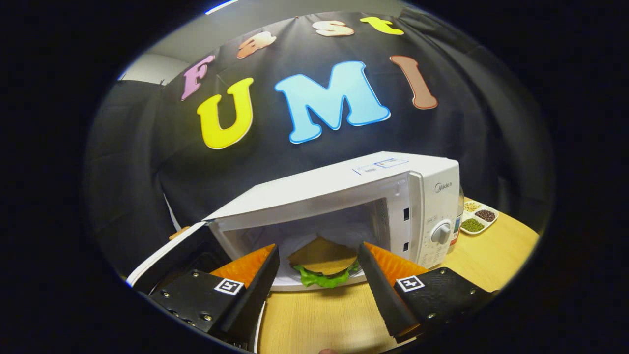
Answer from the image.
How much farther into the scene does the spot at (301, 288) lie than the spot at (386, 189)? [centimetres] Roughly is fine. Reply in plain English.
The spot at (301, 288) is 8 centimeters farther back.

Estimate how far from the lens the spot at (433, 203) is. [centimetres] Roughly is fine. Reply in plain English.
The spot at (433, 203) sits about 16 centimeters away.

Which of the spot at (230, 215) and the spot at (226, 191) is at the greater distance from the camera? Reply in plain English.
Probably the spot at (226, 191).

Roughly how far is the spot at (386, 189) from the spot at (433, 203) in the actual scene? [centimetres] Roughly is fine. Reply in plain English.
About 7 centimeters, straight-line.

